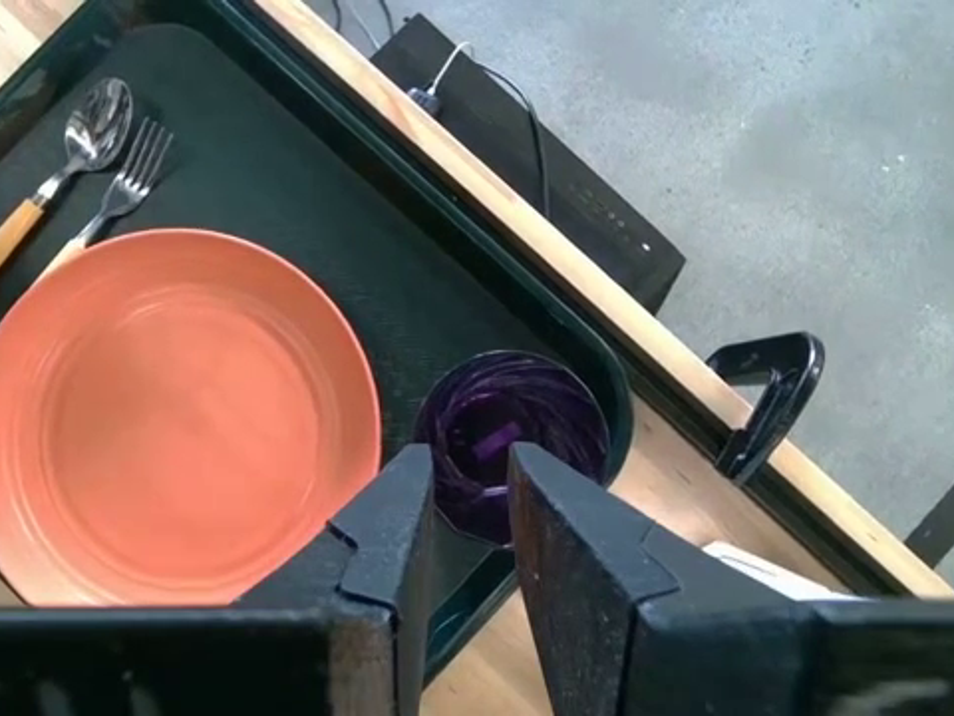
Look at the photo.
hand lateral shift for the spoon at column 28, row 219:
left: 26.3cm
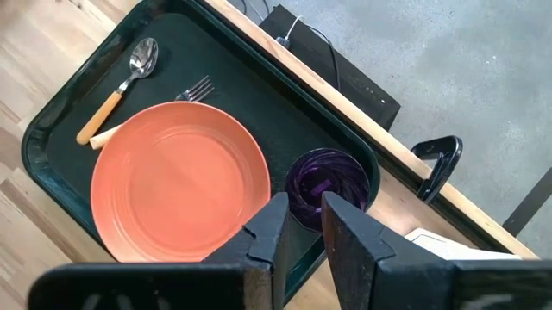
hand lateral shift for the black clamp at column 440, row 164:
right: 20.4cm
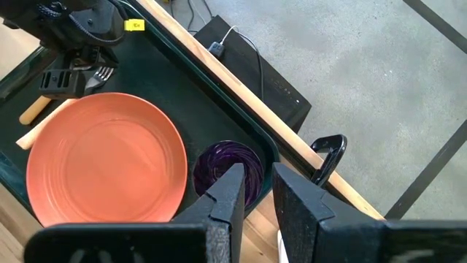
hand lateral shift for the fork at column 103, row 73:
left: 25.0cm
